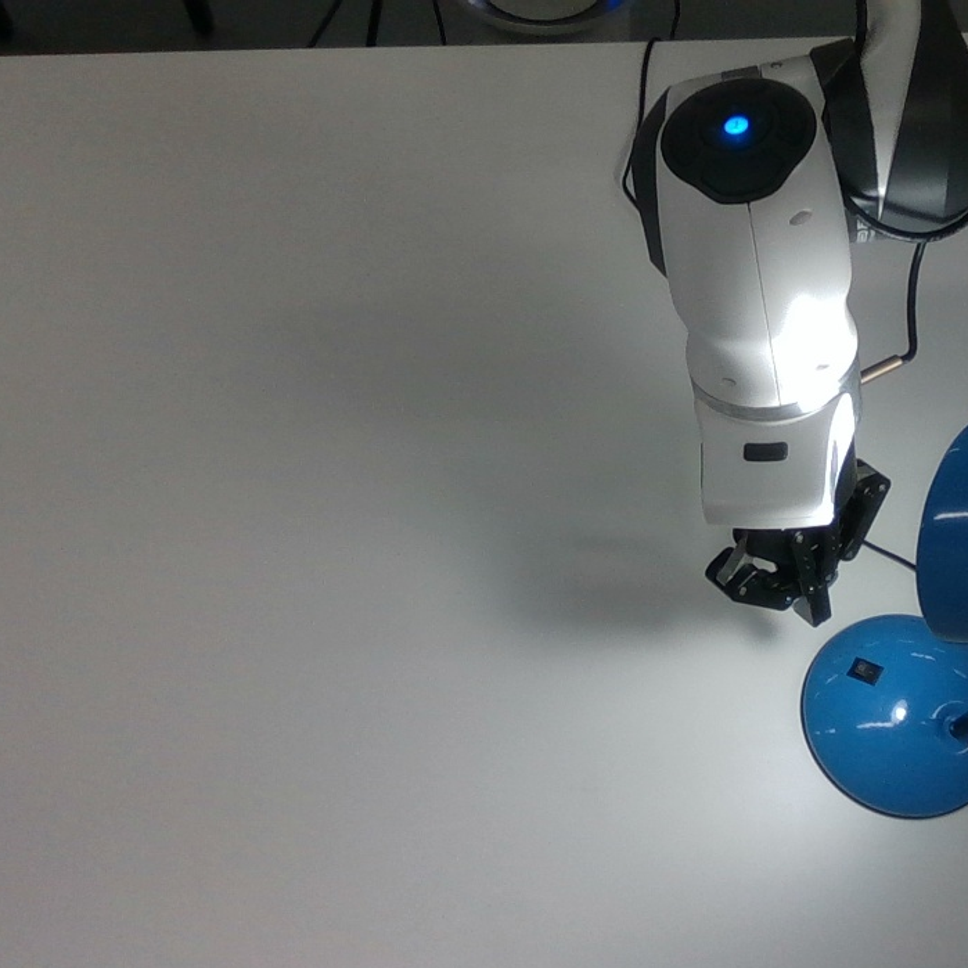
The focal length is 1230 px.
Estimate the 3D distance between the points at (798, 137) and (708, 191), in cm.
4.5
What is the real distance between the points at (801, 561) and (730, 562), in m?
0.04
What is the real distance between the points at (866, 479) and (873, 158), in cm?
21.1
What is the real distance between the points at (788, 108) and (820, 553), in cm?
29.3
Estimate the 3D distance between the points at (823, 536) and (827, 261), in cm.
21.6
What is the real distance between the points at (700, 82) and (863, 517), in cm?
27.7
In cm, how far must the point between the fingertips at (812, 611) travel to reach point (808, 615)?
1.5
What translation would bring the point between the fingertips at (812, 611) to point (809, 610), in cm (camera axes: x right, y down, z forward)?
-0.4, -0.3, -1.8
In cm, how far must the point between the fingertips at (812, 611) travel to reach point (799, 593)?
4.5
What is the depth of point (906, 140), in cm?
59.7
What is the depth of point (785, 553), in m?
0.72
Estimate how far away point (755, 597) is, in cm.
72.8
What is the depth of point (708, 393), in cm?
61.7
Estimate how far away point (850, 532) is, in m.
0.75
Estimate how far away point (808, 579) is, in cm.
75.2
